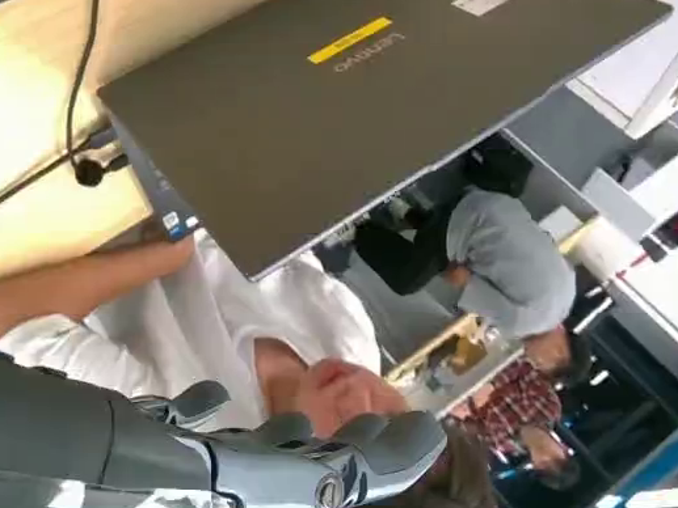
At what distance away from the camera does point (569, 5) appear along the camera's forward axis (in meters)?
0.440

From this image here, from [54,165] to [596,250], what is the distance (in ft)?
10.688

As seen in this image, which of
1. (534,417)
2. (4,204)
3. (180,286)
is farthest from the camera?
(534,417)

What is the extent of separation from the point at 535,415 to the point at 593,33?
303.1 cm

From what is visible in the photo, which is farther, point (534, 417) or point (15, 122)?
point (534, 417)

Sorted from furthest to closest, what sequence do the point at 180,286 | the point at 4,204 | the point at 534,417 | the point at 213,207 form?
the point at 534,417
the point at 180,286
the point at 4,204
the point at 213,207

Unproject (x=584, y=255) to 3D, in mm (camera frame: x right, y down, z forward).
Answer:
(1369, 16, 3310)

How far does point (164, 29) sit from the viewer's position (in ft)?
1.504

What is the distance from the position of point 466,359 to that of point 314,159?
9.577 feet

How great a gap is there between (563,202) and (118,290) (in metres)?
2.957

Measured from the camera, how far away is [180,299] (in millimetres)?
671

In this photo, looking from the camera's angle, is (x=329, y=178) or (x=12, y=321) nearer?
(x=329, y=178)

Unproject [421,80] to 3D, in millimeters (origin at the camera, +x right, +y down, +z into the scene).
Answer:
(56, -120, 405)

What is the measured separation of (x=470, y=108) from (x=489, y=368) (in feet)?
9.589

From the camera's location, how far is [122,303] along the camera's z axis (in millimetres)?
646

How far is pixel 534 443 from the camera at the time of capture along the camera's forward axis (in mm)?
3028

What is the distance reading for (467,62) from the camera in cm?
41.3

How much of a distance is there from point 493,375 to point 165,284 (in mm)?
2731

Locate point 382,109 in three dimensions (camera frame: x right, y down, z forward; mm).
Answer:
(28, -98, 392)

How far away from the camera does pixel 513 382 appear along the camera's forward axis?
322.1 cm

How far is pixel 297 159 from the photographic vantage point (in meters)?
0.371

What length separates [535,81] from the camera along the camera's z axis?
15.34 inches

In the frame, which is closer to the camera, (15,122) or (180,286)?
(15,122)
